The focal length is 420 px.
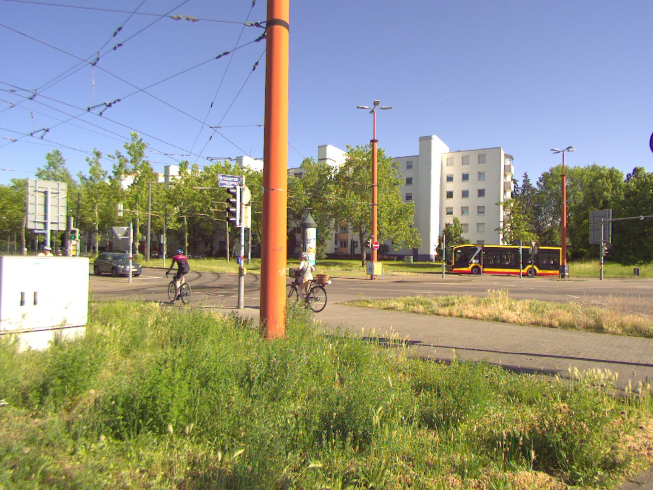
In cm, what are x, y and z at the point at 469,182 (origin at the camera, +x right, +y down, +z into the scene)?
(2425, -1017, 7016)

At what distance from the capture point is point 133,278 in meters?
25.8

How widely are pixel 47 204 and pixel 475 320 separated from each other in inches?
1221

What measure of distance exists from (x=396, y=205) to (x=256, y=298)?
48.0m

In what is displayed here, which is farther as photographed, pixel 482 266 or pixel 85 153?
pixel 85 153

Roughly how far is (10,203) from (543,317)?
73989 millimetres

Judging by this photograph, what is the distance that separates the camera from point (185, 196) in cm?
6066

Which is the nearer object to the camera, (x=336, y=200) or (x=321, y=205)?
(x=336, y=200)

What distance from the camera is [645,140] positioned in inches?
246

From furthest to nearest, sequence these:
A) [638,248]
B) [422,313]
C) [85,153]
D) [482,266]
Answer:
[638,248] → [85,153] → [482,266] → [422,313]

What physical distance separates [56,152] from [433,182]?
55.7m

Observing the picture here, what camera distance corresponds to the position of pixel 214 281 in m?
23.8

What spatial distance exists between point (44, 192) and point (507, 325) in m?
31.9

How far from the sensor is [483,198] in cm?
6899

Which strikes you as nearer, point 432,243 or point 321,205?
point 321,205

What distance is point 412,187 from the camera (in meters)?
75.2

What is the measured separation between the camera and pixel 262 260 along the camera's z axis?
7.17m

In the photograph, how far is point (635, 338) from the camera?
7.70m

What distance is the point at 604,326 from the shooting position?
8.90 metres

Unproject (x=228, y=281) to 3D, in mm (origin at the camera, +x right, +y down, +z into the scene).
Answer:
(-5526, 2003, 23916)

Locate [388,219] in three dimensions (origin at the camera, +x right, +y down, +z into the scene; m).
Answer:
(8.50, -3.41, 57.13)

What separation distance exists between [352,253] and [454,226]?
21460 millimetres

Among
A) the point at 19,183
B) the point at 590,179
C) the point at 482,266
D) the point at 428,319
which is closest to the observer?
the point at 428,319
